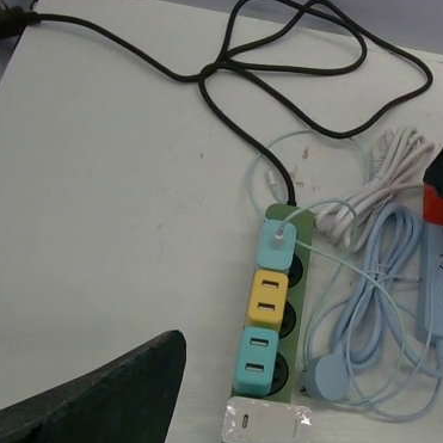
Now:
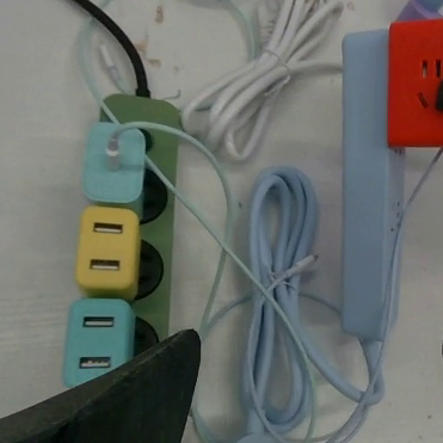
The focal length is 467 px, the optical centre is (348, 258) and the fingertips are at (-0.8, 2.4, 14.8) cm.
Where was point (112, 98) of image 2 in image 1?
[272, 206]
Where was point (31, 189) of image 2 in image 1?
[215, 263]
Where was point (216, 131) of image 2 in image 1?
[339, 230]
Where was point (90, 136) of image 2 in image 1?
[264, 227]
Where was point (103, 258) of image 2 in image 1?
[265, 302]
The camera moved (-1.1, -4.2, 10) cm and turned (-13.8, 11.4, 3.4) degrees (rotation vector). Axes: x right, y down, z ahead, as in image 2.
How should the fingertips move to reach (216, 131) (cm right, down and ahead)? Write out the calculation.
Match in image 1: (339, 230)
Lens distortion: small
With the camera's turn undone = (339, 230) rotated by (13.8, -11.4, -3.4) degrees = (236, 114)
Shift in x = 236 - 216 = 20 px
Pixels from centre = 236 - 348 = -112 px
Depth = (focal length * move right - pixels from centre * move ahead) / shift = (467 * (-1.1) - (-112) * 10) / 20 = (-513.7 - (-1120)) / 20 = 606.3 / 20 = 30.3 cm
Right of the camera = (x - centre x) * depth / focal length = (216 - 348) * 30.3 / 467 = -8.6 cm
Down from the camera = (y - centre y) * depth / focal length = (131 - 258) * 30.3 / 467 = -8.2 cm
From the fingertips = (right, down, depth) - fingertips = (-8.6, -8.2, 30.3) - (-0.8, 2.4, 14.8) = (-7.8, -10.6, 15.5) cm
Between the fingers? no
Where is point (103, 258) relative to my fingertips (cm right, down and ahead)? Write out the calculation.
Match in image 1: (265, 302)
Lens distortion: small
With the camera's turn undone = (265, 302) rotated by (13.8, -11.4, -3.4) degrees = (163, 196)
Shift in y = 196 - 258 = -62 px
Pixels from centre = 196 - 258 = -62 px
Depth = (focal length * move down - pixels from centre * move ahead) / shift = (467 * (-4.2) - (-62) * 10) / (-62) = (-1961.4 - (-620)) / (-62) = -1341.4 / (-62) = 21.6 cm
Right of the camera = (x - centre x) * depth / focal length = (103 - 348) * 21.6 / 467 = -11.3 cm
Down from the camera = (y - centre y) * depth / focal length = (258 - 258) * 21.6 / 467 = 0.0 cm
From the fingertips = (right, down, depth) - fingertips = (-11.3, 0.0, 21.6) - (-0.8, 2.4, 14.8) = (-10.5, -2.4, 6.8) cm
Between the fingers? no
